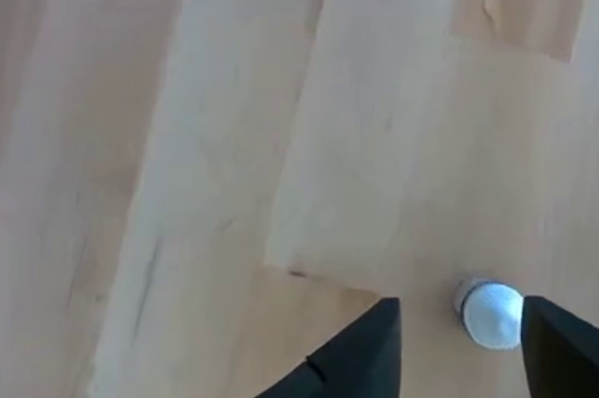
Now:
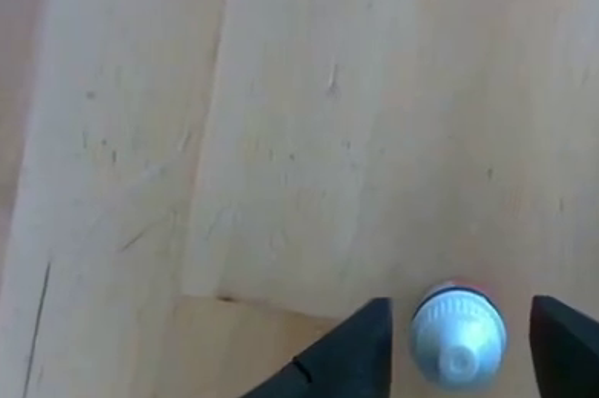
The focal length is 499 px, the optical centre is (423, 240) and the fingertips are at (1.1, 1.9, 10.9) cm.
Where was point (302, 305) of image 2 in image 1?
[354, 282]
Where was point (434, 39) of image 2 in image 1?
[465, 95]
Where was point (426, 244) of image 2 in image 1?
[448, 241]
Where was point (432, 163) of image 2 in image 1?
[457, 183]
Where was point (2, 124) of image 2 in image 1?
[128, 128]
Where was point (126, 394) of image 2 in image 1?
[215, 343]
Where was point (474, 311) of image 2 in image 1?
[488, 296]
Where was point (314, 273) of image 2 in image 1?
[365, 257]
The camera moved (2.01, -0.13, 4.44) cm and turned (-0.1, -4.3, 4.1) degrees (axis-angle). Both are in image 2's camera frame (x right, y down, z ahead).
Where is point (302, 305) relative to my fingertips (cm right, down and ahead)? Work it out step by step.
In image 1: (354, 282)
Lens distortion: small
With the camera's turn undone = (354, 282) rotated by (0.1, 4.3, -4.1) degrees = (395, 284)
Shift in x = 395 - 302 = 93 px
Pixels from centre = 395 - 423 = -28 px
Depth = (focal length * move right - pixels from centre * move ahead) / shift = (499 * 2.01 - (-28) * 4.44) / 93 = (1002.99 - (-124.32)) / 93 = 1127.31 / 93 = 12.1 cm
Right of the camera = (x - centre x) * depth / focal length = (302 - 423) * 12.1 / 499 = -2.9 cm
Down from the camera = (y - centre y) * depth / focal length = (305 - 240) * 12.1 / 499 = 1.6 cm
Offset = (right, down, depth) - fingertips = (-2.9, 1.6, 12.1) - (1.1, 1.9, 10.9) = (-4.0, -0.3, 1.2) cm
Would the fingertips close on that exact spot? maybe
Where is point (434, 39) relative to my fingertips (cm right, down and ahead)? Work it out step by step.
In image 1: (465, 95)
Lens distortion: small
With the camera's turn undone = (465, 95) rotated by (0.1, 4.3, -4.1) degrees = (492, 89)
Shift in x = 492 - 434 = 58 px
Pixels from centre = 492 - 423 = 69 px
Depth = (focal length * move right - pixels from centre * move ahead) / shift = (499 * 2.01 - 69 * 4.44) / 58 = (1002.99 - 306.36) / 58 = 696.63 / 58 = 12.0 cm
Right of the camera = (x - centre x) * depth / focal length = (434 - 423) * 12.0 / 499 = 0.3 cm
Down from the camera = (y - centre y) * depth / focal length = (39 - 240) * 12.0 / 499 = -4.8 cm
Offset = (right, down, depth) - fingertips = (0.3, -4.8, 12.0) - (1.1, 1.9, 10.9) = (-0.8, -6.7, 1.1) cm
Would the fingertips close on that exact spot? no
